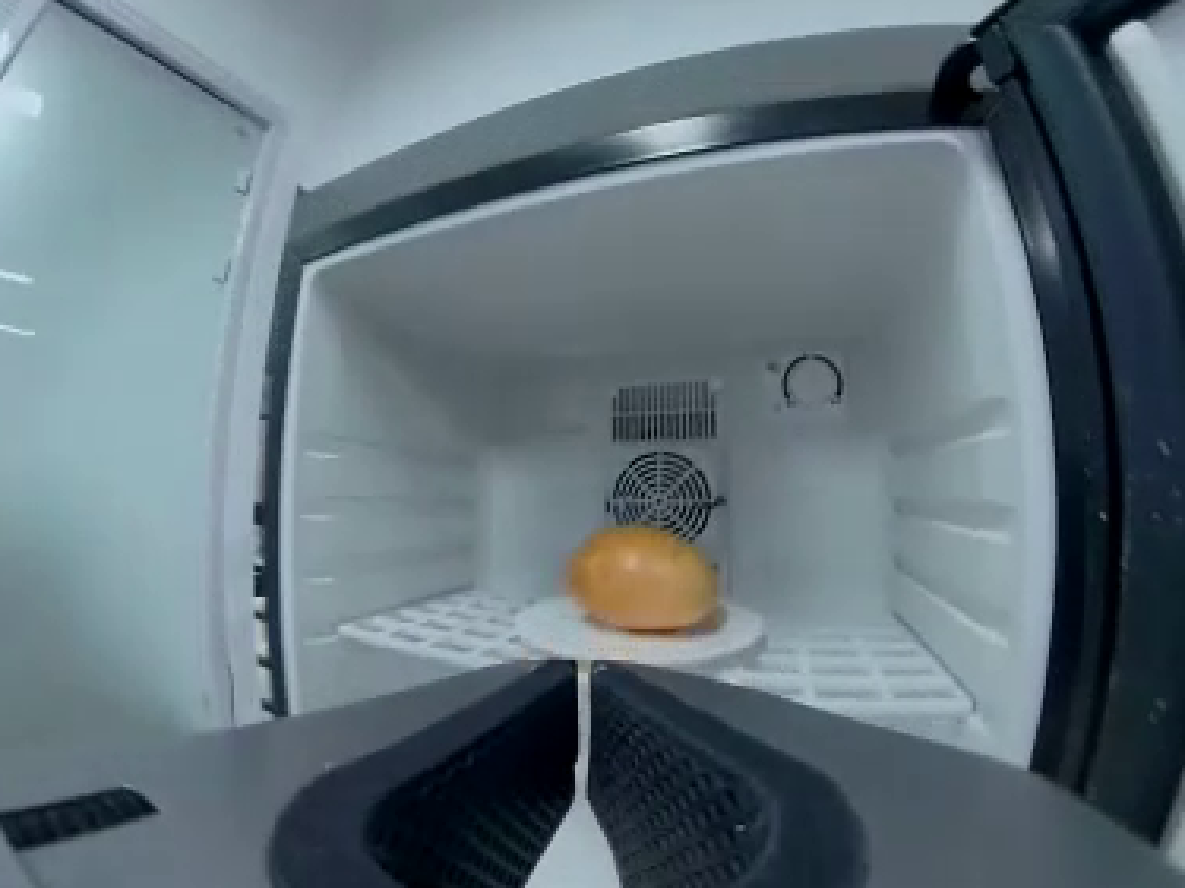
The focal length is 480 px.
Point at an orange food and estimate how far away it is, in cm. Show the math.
Position in the image: (636, 576)
Edges: (567, 578), (715, 578)
Span in the image = 715 - 567 = 148 px
Real span ≈ 9.2 cm
Depth = focal length × real span / span in the image = 480 × 9.2 / 148 = 29.8 cm
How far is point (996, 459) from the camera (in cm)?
15.4
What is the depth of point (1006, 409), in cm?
14.5
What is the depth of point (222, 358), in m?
1.357
